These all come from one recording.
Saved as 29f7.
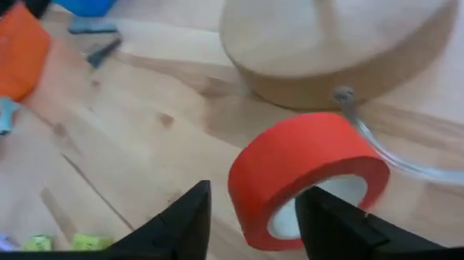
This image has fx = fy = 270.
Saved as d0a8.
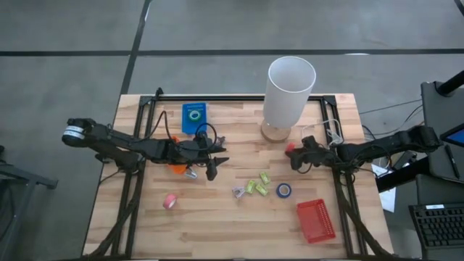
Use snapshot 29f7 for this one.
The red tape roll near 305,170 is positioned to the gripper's right.
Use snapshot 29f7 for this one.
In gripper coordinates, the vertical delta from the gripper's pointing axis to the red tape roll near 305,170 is 0.019 m up.
